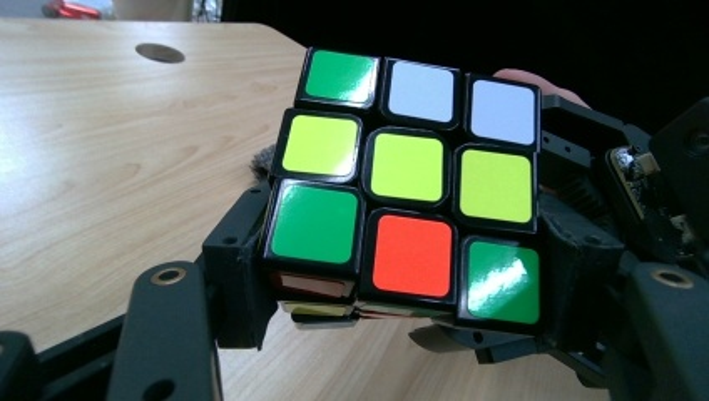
Q1. Nearer to camera: pixel 236,129, or pixel 174,167?
A1. pixel 174,167

Q2. Not the pixel distance, the real one: how far is pixel 333,234 from pixel 69,154, in m? Just the number.
A2. 0.251

Q3. In this picture, how far from the camera is pixel 333,234, in m? Just the number.
A3. 0.079

